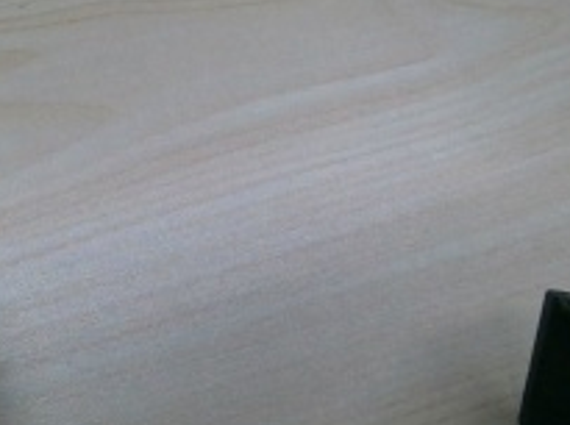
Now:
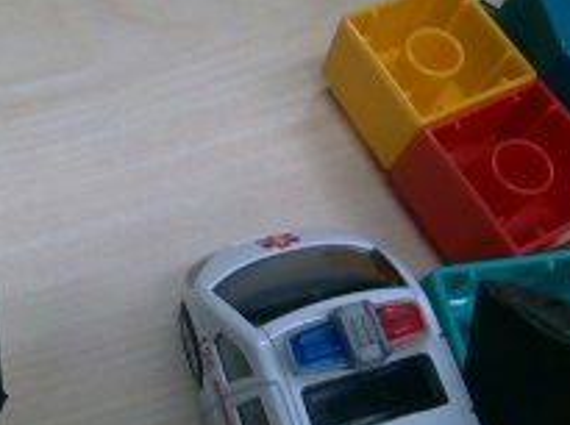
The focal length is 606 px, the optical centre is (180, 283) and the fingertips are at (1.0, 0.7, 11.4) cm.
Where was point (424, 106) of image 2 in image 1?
out of view
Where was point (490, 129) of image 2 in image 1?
out of view
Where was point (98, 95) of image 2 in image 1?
[461, 85]
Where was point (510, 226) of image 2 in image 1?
out of view
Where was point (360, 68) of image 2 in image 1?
out of view
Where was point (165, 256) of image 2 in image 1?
out of view
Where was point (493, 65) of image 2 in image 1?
out of view
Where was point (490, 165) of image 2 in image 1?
out of view
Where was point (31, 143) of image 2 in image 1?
[402, 138]
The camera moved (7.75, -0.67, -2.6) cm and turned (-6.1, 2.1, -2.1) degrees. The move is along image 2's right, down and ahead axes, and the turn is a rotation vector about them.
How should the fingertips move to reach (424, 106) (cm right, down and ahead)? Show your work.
In image 1: out of view, so can't triangulate
Depth ≈ 13.6 cm
Right of the camera = (x − centre x) × depth / focal length = (424 − 180) × 13.6 / 606 = 5.5 cm
Down from the camera = (y − centre y) × depth / focal length = (106 − 283) × 13.6 / 606 = -4.0 cm
Offset = (right, down, depth) − fingertips = (5.5, -4.0, 13.6) − (1.0, 0.7, 11.4) = (4.5, -4.7, 2.2) cm
Is that point where the fingertips would close? no
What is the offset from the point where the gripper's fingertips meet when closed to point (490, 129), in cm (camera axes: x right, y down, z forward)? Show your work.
In image 1: out of view, so can't triangulate
Depth ≈ 13.2 cm
Right of the camera = (x − centre x) × depth / focal length = (490 − 180) × 13.2 / 606 = 6.8 cm
Down from the camera = (y − centre y) × depth / focal length = (129 − 283) × 13.2 / 606 = -3.4 cm
Offset = (right, down, depth) − fingertips = (6.8, -3.4, 13.2) − (1.0, 0.7, 11.4) = (5.8, -4.1, 1.8) cm
Is that point where the fingertips would close? no
